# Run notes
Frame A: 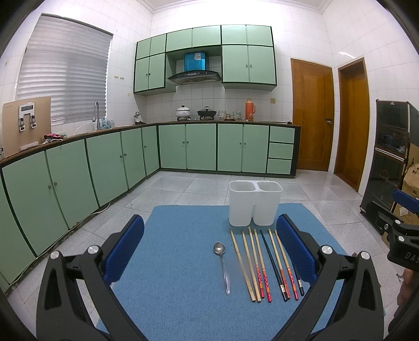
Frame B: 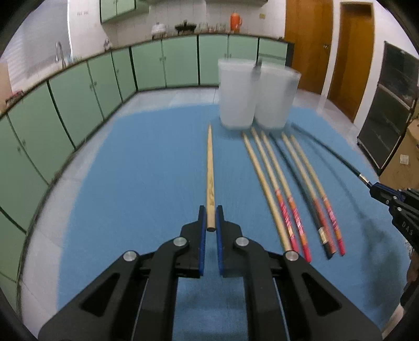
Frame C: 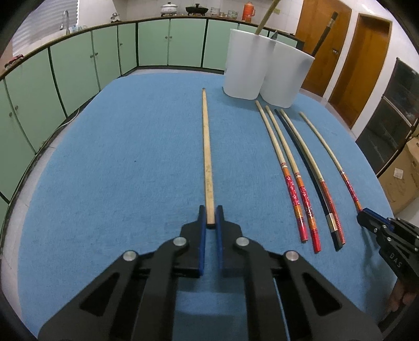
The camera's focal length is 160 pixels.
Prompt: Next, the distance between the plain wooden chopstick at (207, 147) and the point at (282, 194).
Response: 0.09 m

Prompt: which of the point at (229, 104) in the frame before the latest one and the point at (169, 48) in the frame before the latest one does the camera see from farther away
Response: the point at (169, 48) in the frame before the latest one

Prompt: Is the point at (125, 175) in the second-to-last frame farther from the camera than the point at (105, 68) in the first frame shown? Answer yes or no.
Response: no

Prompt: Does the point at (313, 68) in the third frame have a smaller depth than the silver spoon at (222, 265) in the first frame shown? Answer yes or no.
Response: no

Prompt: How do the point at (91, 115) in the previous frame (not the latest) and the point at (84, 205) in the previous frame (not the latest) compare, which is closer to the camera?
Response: the point at (84, 205) in the previous frame (not the latest)

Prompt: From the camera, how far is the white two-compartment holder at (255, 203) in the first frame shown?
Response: 0.42 m

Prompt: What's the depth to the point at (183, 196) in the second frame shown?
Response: 0.20 m

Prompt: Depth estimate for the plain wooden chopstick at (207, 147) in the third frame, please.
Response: 0.17 m

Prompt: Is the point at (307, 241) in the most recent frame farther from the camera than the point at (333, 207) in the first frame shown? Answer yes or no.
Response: no

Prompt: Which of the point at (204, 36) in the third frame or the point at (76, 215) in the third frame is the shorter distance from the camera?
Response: the point at (76, 215) in the third frame

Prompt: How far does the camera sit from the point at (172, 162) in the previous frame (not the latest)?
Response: 0.24 m

